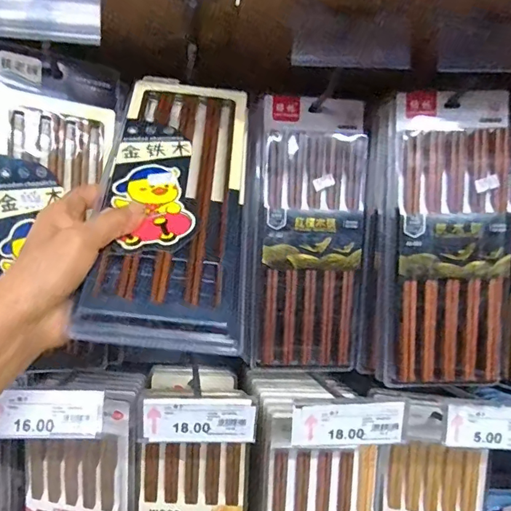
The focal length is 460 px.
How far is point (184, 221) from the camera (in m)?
0.350
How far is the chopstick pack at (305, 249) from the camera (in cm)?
49.7
